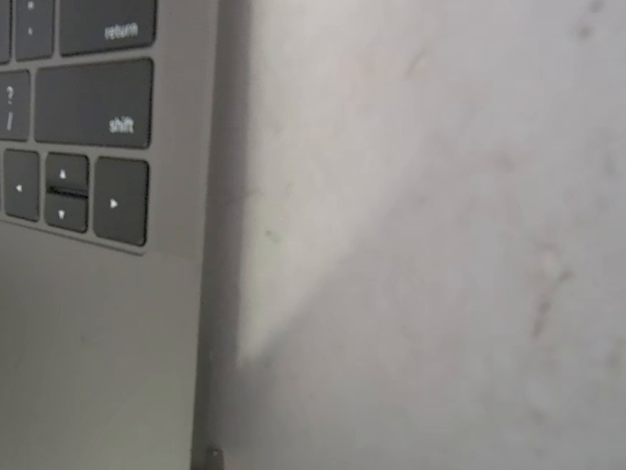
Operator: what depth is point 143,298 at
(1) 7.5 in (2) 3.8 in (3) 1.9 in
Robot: 2
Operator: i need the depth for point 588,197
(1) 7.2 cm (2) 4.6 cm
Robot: 1
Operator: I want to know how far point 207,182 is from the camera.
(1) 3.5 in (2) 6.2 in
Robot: 1
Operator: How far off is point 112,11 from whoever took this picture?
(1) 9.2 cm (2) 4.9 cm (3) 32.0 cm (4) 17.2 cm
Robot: 1
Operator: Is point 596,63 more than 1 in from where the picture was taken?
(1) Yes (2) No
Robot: 1
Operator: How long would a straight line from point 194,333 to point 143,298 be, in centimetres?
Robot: 1.3 cm
